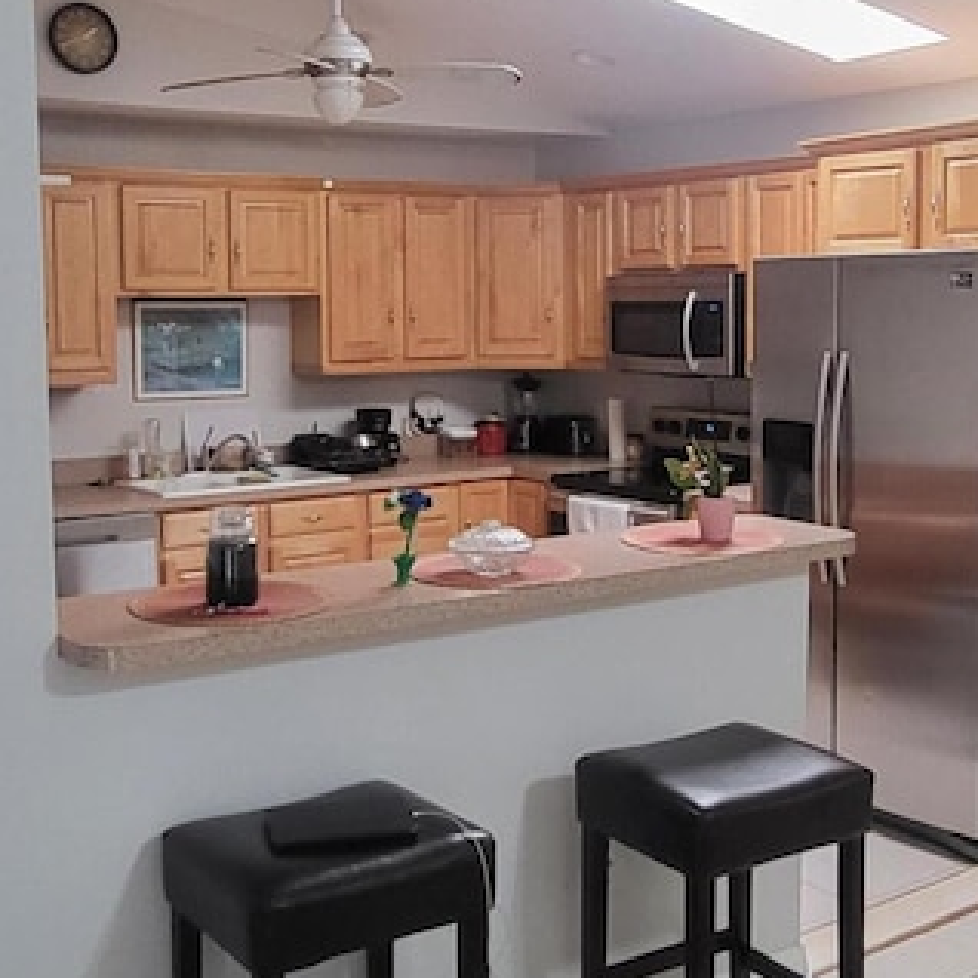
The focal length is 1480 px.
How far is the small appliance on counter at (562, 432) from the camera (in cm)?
635.5
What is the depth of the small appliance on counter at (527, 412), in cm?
650.2
